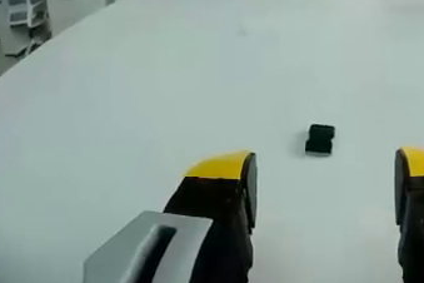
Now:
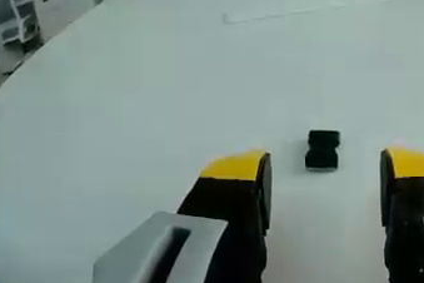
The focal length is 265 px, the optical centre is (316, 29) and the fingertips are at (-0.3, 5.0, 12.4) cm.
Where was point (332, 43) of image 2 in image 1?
[334, 57]
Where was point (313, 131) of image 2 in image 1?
[313, 125]
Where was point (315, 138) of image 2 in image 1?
[315, 130]
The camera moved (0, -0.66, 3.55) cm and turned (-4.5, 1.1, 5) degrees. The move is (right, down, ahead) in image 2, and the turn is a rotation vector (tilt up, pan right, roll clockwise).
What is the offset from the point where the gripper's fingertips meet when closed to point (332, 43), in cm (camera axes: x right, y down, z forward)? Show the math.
In image 1: (334, 57)
Lens distortion: small
Corrected for the turn = (334, 57) rotated by (4.5, -1.1, -5) degrees = (330, 35)
Disparity in y = 35 - 43 = -8 px, too small to triangulate
Estimated depth: about 29.8 cm
Right of the camera = (x - centre x) * depth / focal length = (332 - 316) * 29.8 / 265 = 1.8 cm
Down from the camera = (y - centre y) * depth / focal length = (43 - 29) * 29.8 / 265 = 1.6 cm
Offset = (right, down, depth) - fingertips = (1.8, 1.6, 29.8) - (-0.3, 5.0, 12.4) = (2.1, -3.4, 17.4) cm
If I closed now, would that point be between the fingertips? no
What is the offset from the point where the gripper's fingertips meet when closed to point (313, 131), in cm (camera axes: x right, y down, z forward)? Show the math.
In image 1: (313, 125)
Lens distortion: small
Corrected for the turn = (313, 125) rotated by (4.5, -1.1, -5) degrees = (315, 102)
Disparity in y = 102 - 131 = -29 px
Pixels from centre = 102 - 29 = 73 px
Depth = (focal length * move down - pixels from centre * move ahead) / disparity = (265 * (-0.66) - 73 * 3.55) / (-29) = (-174.9 - 259.15) / (-29) = -434.05 / (-29) = 15.0 cm
Right of the camera: about -0.2 cm
Down from the camera: about 6.1 cm
Offset = (right, down, depth) - fingertips = (-0.2, 6.1, 15.0) - (-0.3, 5.0, 12.4) = (0.1, 1.1, 2.6) cm
If I closed now, would that point be between the fingertips? no
